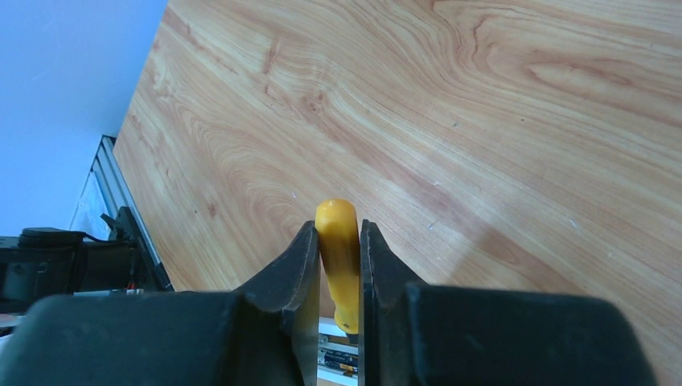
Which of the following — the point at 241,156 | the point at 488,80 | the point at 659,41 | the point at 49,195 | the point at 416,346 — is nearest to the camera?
the point at 416,346

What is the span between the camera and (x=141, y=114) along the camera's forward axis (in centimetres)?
54.0

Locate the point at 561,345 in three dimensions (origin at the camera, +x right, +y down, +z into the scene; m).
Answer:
(0.020, 0.014, 0.031)

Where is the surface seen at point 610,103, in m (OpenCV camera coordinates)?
(0.131, -0.042, 0.164)

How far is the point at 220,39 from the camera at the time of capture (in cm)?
41.2

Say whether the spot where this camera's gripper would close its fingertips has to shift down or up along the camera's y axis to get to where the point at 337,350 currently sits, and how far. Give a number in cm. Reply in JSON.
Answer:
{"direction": "down", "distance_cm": 8.8}

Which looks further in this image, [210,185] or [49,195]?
[49,195]

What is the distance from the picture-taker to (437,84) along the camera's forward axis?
0.223m

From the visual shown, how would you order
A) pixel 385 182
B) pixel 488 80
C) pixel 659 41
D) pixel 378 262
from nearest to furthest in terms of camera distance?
pixel 378 262 → pixel 659 41 → pixel 488 80 → pixel 385 182

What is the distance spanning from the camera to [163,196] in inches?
17.81

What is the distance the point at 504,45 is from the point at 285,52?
0.201 meters

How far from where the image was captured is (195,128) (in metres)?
0.422

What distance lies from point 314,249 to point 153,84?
0.534 meters

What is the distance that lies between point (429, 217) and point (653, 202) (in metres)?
0.105

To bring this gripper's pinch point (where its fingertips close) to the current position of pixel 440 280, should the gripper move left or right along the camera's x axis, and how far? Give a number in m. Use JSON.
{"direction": "right", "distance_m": 0.067}

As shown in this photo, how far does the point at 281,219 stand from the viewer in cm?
30.1

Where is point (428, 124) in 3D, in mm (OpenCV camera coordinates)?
(59, -43, 223)

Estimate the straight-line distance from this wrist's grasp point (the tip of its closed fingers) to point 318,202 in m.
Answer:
0.127

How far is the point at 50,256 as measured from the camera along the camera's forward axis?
1.188ft

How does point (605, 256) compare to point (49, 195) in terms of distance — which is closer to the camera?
point (605, 256)

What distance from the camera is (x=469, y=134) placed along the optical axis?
0.674 ft

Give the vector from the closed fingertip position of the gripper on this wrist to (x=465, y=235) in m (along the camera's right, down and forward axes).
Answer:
(0.080, 0.007, 0.050)

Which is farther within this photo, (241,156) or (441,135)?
(241,156)

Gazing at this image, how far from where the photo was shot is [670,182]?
0.147 metres

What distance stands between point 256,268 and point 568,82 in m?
0.267

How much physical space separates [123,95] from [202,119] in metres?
0.312

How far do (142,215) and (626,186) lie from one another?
526 mm
